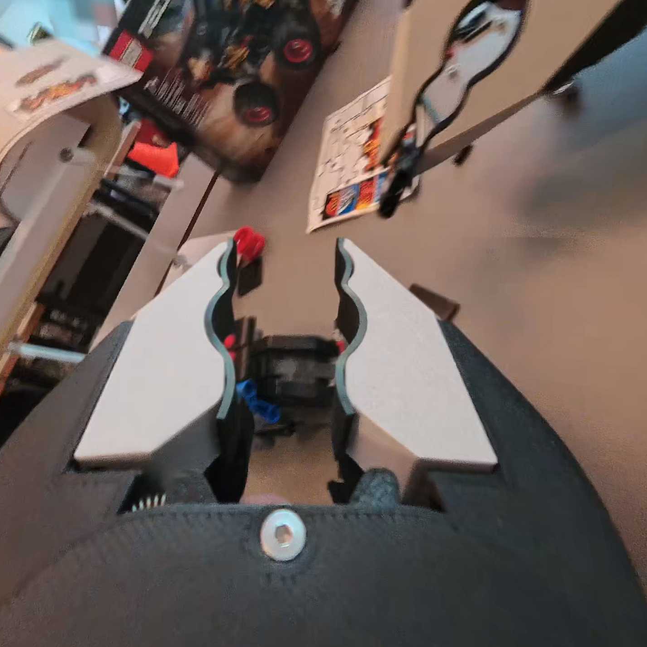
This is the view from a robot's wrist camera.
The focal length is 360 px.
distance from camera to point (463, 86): 25.7 centimeters
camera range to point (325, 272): 28.5 centimeters
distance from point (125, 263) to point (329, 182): 127.6 centimeters
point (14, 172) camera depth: 26.7 centimeters
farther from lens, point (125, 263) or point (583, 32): point (125, 263)
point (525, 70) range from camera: 13.8 centimeters
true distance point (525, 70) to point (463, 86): 14.3 centimeters
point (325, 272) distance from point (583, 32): 19.2 centimeters
